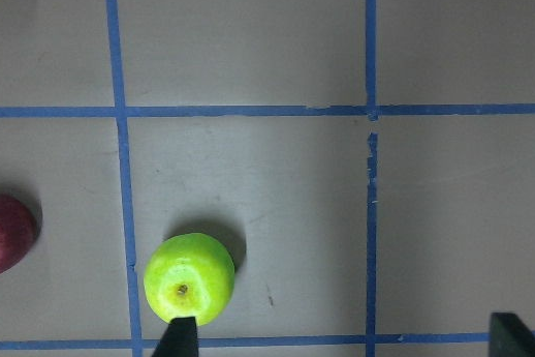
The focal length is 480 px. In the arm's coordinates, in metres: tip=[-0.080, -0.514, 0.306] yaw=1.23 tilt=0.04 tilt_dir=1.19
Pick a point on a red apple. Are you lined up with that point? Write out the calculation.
Red apple: pixel (3, 226)
Spot straight below the gripper: (306, 175)
Offset right in the image ~ -0.273 m
Offset up in the image ~ -0.032 m
Image right, in the arm's axes = (cos(yaw), sin(yaw)) = (cos(1.23), sin(1.23)) = (0.334, 0.942)
Image up, in the arm's axes = (-sin(yaw), cos(yaw)) = (-0.942, 0.334)
Move = offset right * image right + offset up * image up = -0.273 * (0.334, 0.942) + (-0.032) * (-0.942, 0.334) = (-0.061, -0.268) m
Target = tip + move = (-0.080, -0.514) + (-0.061, -0.268) = (-0.141, -0.782) m
Length of the move = sqrt((-0.061)**2 + (-0.268)**2) = 0.275 m
Lined up (within 0.02 m)? 0.275 >= 0.02, so no
